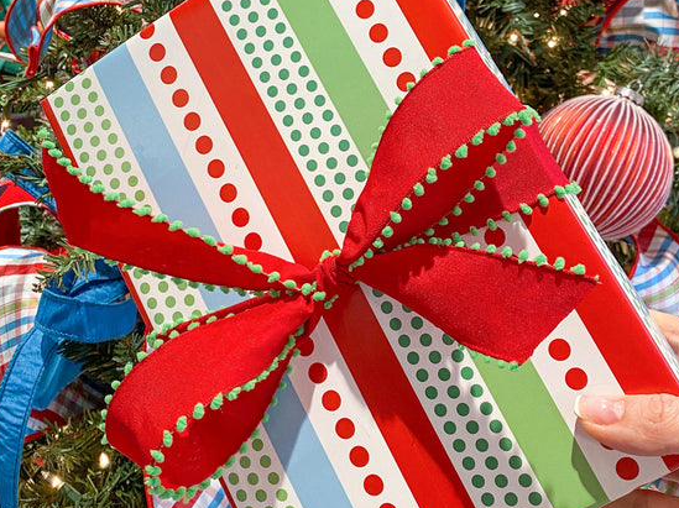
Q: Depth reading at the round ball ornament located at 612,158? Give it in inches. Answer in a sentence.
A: The camera is separated from the round ball ornament located at 612,158 by 28.8 inches.
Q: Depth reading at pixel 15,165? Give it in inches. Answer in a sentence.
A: The camera is separated from pixel 15,165 by 33.9 inches.
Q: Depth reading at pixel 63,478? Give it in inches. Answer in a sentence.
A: The camera is separated from pixel 63,478 by 33.2 inches.
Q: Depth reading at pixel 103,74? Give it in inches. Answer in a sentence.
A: The camera is separated from pixel 103,74 by 26.4 inches.
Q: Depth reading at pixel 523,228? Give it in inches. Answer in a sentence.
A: The camera is separated from pixel 523,228 by 23.7 inches.
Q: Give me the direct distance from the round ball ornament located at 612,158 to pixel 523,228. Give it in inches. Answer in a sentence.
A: The real-world distance between the round ball ornament located at 612,158 and pixel 523,228 is approximately 6.3 inches.
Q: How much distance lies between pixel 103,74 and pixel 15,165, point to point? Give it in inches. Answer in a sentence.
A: Pixel 15,165 lies at a distance from pixel 103,74 of about 8.8 inches.
